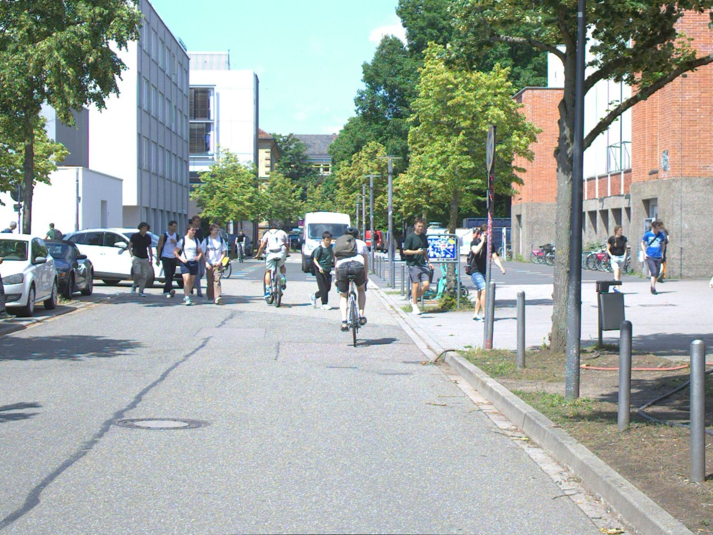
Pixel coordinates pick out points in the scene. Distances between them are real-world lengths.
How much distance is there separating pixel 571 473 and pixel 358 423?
2.97 metres

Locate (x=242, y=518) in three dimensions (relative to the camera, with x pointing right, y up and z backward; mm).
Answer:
(-621, -1356, -8302)

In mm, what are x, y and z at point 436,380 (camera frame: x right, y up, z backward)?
(873, -1223, -16696)

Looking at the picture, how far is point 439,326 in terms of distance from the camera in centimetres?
2660

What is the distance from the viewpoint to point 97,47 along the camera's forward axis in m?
30.1

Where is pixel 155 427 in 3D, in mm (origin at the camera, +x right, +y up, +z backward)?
(-1625, -1281, -12318)

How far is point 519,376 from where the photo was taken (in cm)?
1563

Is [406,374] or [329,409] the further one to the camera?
[406,374]

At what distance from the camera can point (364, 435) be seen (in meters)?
11.8

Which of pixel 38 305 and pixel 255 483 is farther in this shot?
pixel 38 305

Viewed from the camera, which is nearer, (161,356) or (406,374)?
(406,374)

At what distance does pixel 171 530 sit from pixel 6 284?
1602cm

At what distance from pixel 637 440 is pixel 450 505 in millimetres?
2008

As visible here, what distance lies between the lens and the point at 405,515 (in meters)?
8.43

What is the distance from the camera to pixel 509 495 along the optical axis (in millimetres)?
9129

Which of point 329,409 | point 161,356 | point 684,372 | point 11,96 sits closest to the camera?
point 329,409

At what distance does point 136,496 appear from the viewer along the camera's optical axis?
894 centimetres

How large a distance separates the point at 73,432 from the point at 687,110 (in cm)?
3733

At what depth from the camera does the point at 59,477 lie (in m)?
9.70

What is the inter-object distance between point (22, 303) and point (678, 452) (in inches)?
721

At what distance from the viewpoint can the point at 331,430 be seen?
39.7 feet

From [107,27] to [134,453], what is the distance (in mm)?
21141

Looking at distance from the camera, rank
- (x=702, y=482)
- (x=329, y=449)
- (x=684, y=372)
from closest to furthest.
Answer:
(x=702, y=482), (x=329, y=449), (x=684, y=372)
